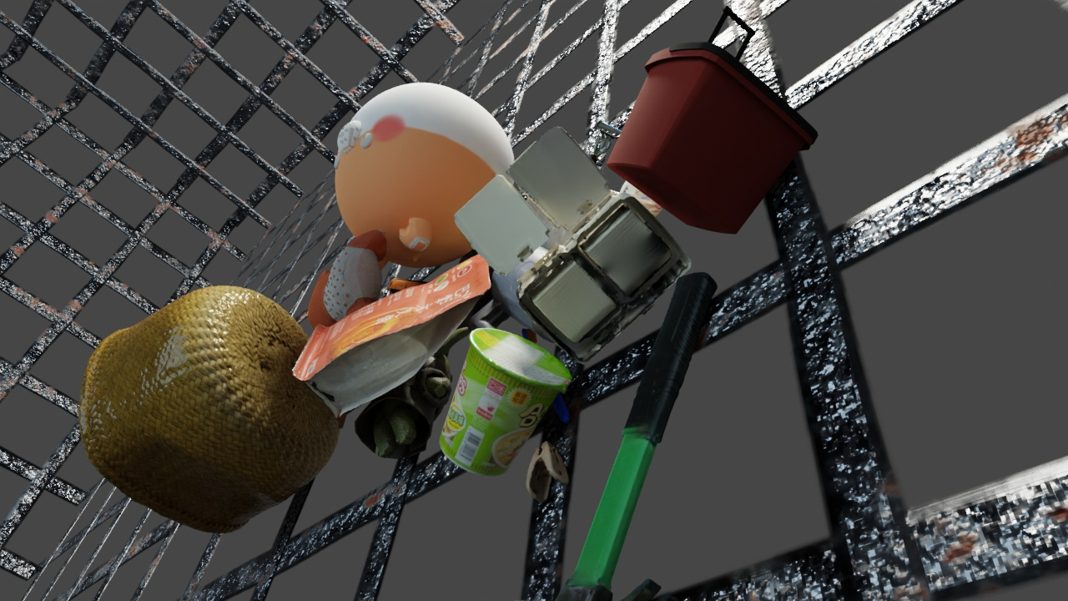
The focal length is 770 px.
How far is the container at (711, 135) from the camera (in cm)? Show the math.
Edges: (753, 30), (625, 181)
True size ≈ 17.8 cm
Size in the image = √((753 − 625)² + (181 − 30)²) = 198 px
Distance = focal length × true size ÷ size in the image = 770 × 17.8 ÷ 198 = 69.2 cm
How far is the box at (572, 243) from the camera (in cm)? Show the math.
Edges: (502, 173), (632, 323)
True size ≈ 18.0 cm
Size in the image = √((632 − 502)² + (323 − 173)²) = 198 px
Distance = focal length × true size ÷ size in the image = 770 × 18.0 ÷ 198 = 70.0 cm
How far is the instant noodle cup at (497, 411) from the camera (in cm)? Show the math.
Edges: (525, 338), (485, 475)
True size ≈ 12.8 cm
Size in the image = √((525 − 485)² + (475 − 338)²) = 143 px
Distance = focal length × true size ÷ size in the image = 770 × 12.8 ÷ 143 = 68.9 cm
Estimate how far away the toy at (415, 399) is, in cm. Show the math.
Edges: (354, 427), (470, 329)
True size ≈ 17.4 cm
Size in the image = √((470 − 354)² + (427 − 329)²) = 152 px
Distance = focal length × true size ÷ size in the image = 770 × 17.4 ÷ 152 = 88.1 cm
